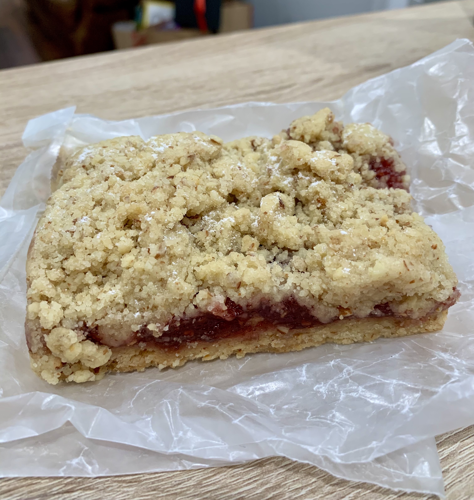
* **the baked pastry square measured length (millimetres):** 100
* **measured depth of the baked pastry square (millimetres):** 158
